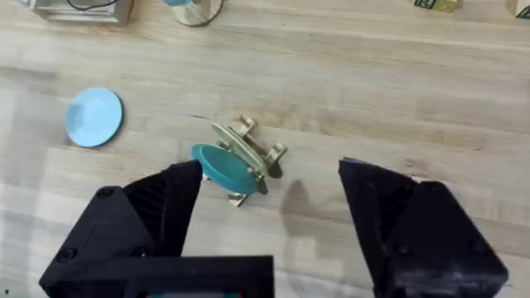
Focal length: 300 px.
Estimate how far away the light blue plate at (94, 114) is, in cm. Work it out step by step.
True span ~ 11.5 cm
Edge pixels: (93, 88), (93, 146)
Span in pixels = 146 - 88 = 58 px
Depth = focal length * true span / span in pixels = 300 * 11.5 / 58 = 59.5 cm
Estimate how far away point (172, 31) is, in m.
0.58
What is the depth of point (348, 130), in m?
0.50
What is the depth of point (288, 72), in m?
0.53
